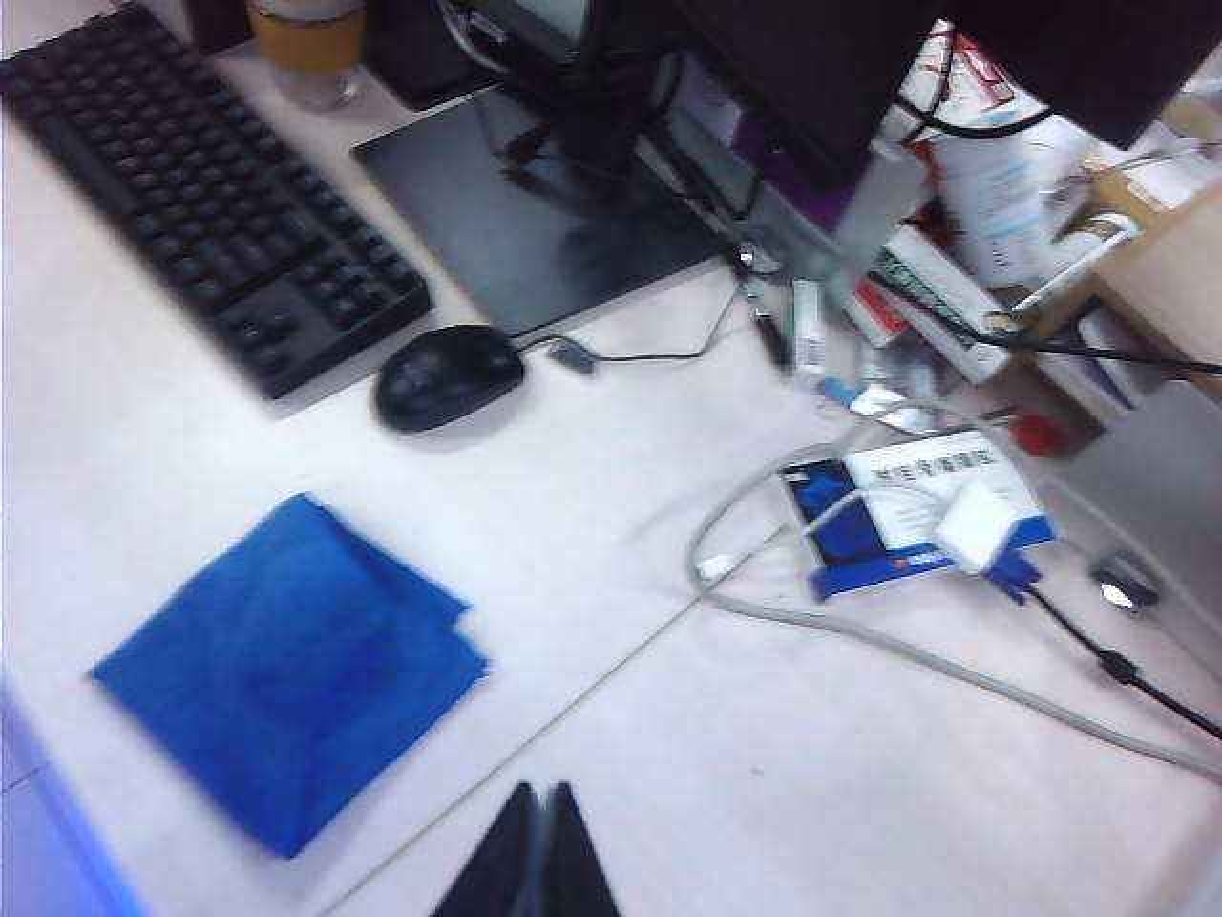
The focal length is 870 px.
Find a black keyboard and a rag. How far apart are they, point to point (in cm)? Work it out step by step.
Black keyboard: at (212, 190), depth ≈ 62.3 cm
Rag: at (289, 671), depth ≈ 44.9 cm
Gap across the image ≈ 32.4 cm
Depth gap = 62.3 - 44.9 = 17.4 cm
Total distance = √(gap across the image² + depth gap²) = √(32.4² + 17.4²) = 36.8 cm
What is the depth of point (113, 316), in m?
0.596
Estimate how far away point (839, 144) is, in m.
0.403
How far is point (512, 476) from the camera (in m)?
0.594
